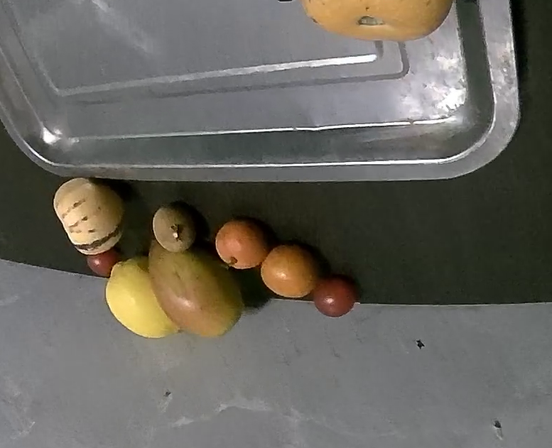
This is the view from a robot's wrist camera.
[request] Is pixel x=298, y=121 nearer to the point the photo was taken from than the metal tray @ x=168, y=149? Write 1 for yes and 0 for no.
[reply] 1
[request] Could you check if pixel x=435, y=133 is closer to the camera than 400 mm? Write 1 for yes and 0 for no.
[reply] 1
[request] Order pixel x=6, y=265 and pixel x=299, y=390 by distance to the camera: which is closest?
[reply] Pixel x=299, y=390
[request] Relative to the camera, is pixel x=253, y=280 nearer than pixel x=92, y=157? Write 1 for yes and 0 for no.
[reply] 0
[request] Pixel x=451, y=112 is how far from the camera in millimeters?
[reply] 207 mm
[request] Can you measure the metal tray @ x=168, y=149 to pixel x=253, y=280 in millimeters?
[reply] 124 mm
